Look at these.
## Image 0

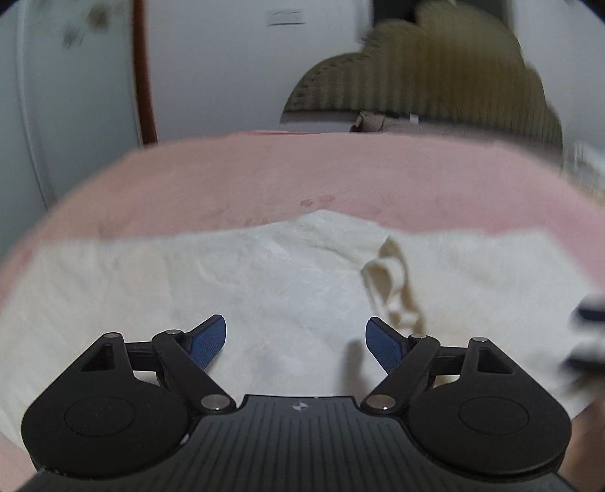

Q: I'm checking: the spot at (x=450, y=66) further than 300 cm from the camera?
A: no
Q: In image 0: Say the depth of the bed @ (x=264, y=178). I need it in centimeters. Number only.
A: 43.2
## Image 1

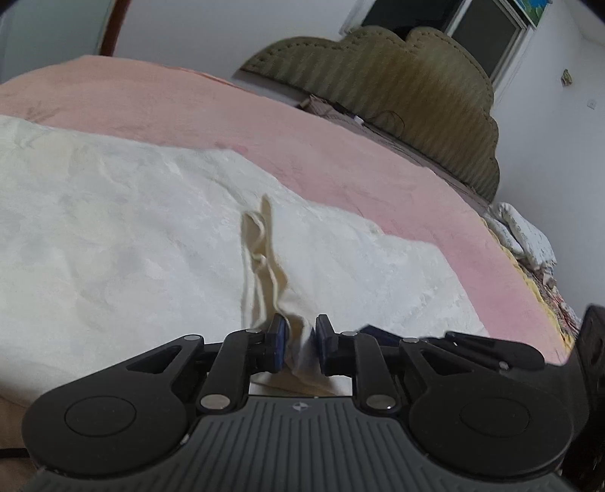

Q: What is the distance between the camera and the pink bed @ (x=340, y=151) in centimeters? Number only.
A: 54.4
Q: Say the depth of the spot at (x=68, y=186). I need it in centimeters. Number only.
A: 14.5
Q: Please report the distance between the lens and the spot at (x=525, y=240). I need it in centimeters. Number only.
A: 90.8
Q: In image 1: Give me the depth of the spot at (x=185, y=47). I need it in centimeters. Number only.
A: 111.9
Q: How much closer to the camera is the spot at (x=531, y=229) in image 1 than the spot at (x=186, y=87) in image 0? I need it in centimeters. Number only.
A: 33.2
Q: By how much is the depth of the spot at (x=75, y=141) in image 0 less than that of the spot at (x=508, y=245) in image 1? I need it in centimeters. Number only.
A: 15.8
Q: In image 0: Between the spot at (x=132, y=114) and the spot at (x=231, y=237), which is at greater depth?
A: spot at (x=132, y=114)
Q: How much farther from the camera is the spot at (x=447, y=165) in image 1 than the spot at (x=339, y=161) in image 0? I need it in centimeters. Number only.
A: 129.2
